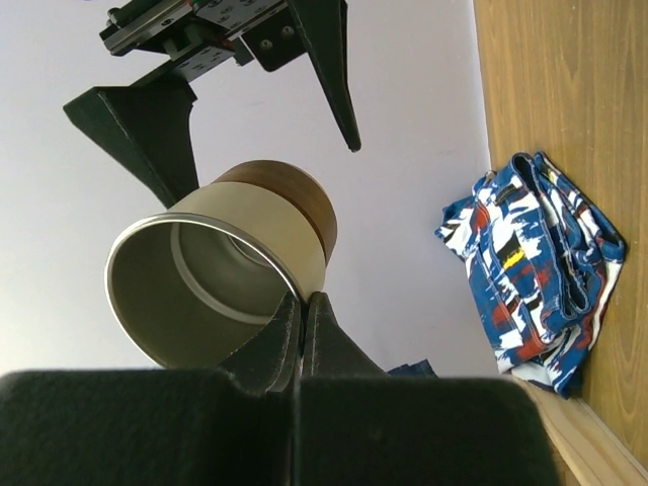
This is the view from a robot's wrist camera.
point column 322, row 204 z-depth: 17.5 cm.
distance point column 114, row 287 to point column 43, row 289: 69.7 cm.
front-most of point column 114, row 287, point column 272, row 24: Point column 114, row 287.
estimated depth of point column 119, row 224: 64.9 cm.
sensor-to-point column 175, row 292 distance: 17.8 cm.
